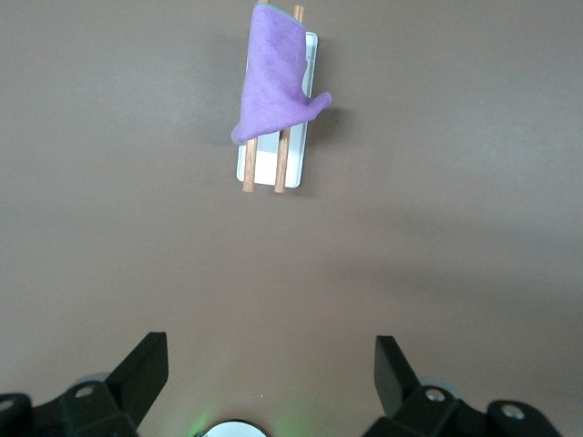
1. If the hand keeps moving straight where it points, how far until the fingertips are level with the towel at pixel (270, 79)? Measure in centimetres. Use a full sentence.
The approach depth from the fingertips to the towel at pixel (270, 79) is about 27.7 cm.
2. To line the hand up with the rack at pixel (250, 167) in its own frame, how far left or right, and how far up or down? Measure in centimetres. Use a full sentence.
In the gripper's own frame, pointing the fingers straight at the rack at pixel (250, 167) calls for a shift of 4.8 cm to the left and 10.8 cm up.
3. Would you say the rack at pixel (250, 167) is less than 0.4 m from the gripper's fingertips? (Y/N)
Y.
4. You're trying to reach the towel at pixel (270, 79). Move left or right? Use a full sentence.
Aligning the TCP with the towel at pixel (270, 79) requires a shift to the left.
